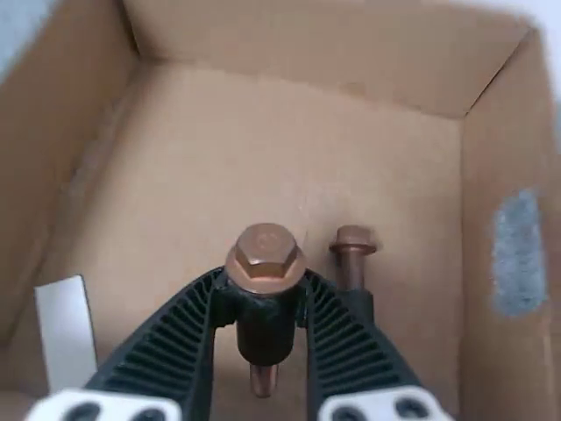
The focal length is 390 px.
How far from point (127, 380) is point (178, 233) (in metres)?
0.111

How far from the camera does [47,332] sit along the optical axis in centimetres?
16.1

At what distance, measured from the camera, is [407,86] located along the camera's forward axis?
208mm

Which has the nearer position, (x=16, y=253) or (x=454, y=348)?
(x=16, y=253)

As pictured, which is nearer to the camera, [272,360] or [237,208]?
[272,360]

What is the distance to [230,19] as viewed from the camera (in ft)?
0.617

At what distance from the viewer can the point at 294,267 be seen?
0.361 feet

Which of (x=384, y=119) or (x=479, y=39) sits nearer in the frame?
(x=479, y=39)

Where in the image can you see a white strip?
[62, 333]

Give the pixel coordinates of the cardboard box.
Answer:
(288,34)

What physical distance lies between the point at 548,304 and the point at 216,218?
0.138 m

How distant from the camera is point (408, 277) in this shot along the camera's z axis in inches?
7.43

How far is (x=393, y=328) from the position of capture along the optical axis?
177mm

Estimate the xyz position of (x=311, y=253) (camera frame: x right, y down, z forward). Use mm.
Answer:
(11, 21, 189)

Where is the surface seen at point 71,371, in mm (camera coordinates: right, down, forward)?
(-86, 63, 156)

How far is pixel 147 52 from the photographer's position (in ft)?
0.698

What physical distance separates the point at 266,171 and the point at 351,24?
80 millimetres

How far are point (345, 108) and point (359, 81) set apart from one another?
0.020m

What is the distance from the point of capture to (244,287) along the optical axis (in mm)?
106
